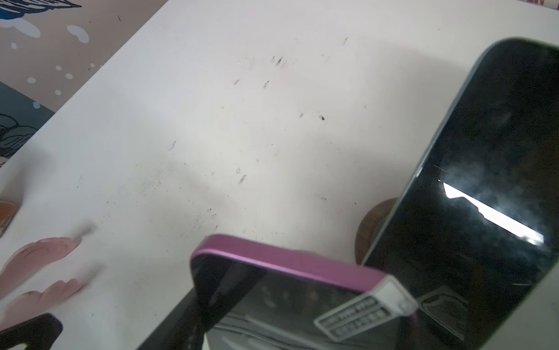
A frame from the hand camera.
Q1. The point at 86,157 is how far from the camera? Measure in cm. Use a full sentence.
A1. Seen from the camera, the point at 86,157 lies at a depth of 28.8 centimetres.

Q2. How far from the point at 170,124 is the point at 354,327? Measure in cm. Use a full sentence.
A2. The 3D distance between the point at 354,327 and the point at 170,124 comes to 28.5 centimetres.

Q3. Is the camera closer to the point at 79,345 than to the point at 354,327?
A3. no

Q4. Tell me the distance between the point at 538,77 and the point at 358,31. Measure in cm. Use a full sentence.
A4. The point at 538,77 and the point at 358,31 are 23.5 centimetres apart.

